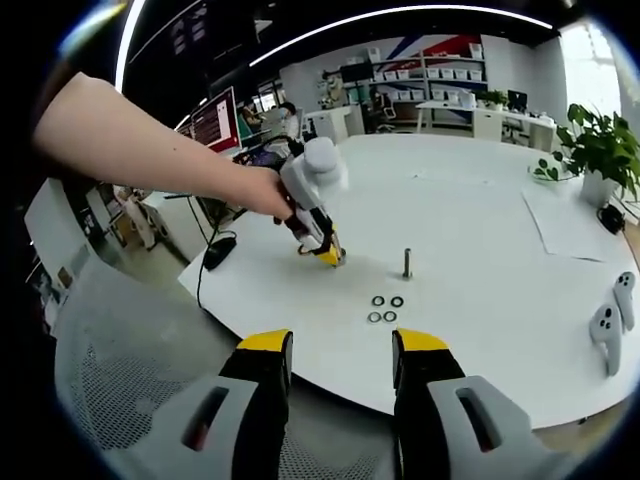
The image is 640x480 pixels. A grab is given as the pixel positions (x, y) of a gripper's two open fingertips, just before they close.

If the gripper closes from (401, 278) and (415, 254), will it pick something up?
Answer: Yes

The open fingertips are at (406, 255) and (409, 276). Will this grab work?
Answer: Yes

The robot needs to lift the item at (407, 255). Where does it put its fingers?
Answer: [[397, 258], [417, 272]]

